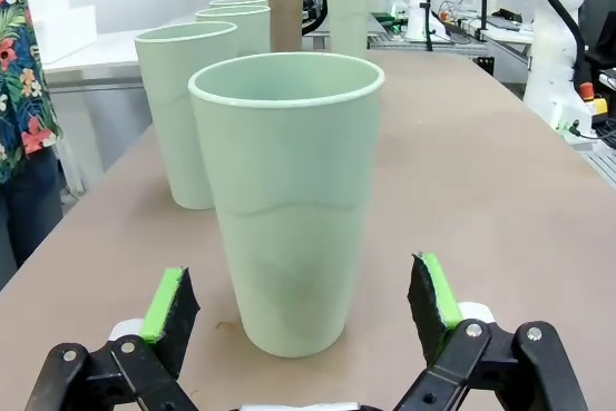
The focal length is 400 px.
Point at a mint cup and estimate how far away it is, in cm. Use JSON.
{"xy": [287, 120], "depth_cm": 14.8}
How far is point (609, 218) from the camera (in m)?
0.295
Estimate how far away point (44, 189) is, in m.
0.711
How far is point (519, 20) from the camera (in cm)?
221.8
